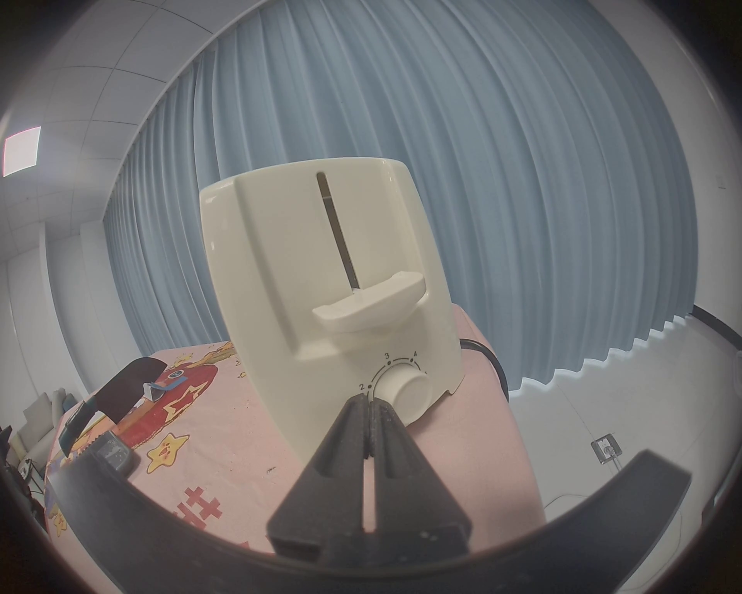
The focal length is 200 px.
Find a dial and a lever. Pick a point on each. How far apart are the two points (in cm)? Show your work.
Dial: at (405, 388), depth ≈ 8.8 cm
Lever: at (371, 303), depth ≈ 7.4 cm
Offset in the image plane ≈ 4.3 cm
Depth offset = 8.8 − 7.4 = 1.4 cm
Distance = √(offset in the image plane² + depth offset²) = √(4.3² + 1.4²) = 4.5 cm
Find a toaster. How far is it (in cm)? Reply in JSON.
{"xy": [293, 254], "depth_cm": 7.5}
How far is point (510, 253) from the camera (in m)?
0.678
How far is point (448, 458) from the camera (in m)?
0.084
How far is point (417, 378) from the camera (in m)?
0.092
